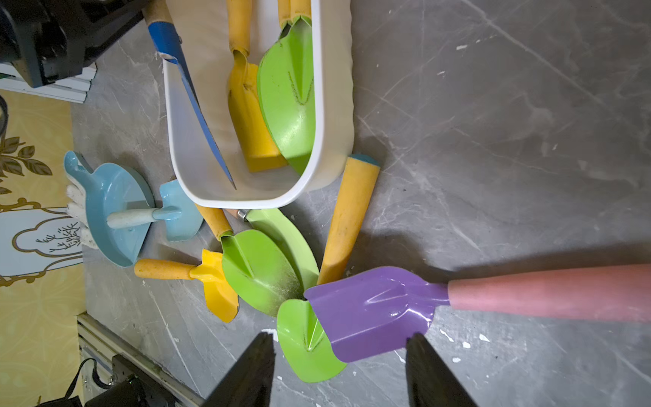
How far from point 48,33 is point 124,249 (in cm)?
36.7

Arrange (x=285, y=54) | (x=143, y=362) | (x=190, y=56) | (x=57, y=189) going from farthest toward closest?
(x=57, y=189)
(x=143, y=362)
(x=190, y=56)
(x=285, y=54)

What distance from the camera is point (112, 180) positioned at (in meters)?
0.437

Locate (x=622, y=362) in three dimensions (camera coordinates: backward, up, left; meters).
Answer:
(-0.134, -0.082, -0.163)

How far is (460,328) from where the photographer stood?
178 mm

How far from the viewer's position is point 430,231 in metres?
0.183

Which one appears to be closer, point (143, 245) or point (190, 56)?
point (190, 56)

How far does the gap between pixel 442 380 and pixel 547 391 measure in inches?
5.80

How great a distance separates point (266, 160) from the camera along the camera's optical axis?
0.804 feet

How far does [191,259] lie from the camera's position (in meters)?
0.352

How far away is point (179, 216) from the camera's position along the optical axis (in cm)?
35.4

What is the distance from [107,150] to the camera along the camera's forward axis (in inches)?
18.47

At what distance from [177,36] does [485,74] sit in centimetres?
22.0

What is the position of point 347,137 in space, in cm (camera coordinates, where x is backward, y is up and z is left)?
(-18.3, 4.4, -1.7)

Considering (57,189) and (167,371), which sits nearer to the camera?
(167,371)

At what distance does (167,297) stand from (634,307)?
47.8cm

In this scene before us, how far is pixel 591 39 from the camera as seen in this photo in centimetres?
13.1

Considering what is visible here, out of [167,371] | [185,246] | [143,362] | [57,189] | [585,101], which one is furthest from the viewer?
[57,189]

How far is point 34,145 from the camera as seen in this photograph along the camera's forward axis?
52.0 cm

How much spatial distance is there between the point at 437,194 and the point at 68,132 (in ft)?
2.410

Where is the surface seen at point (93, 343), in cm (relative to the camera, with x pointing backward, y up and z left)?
(-55.5, -27.2, 48.4)

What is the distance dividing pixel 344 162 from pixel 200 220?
22.0 cm

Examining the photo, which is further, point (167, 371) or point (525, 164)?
point (167, 371)
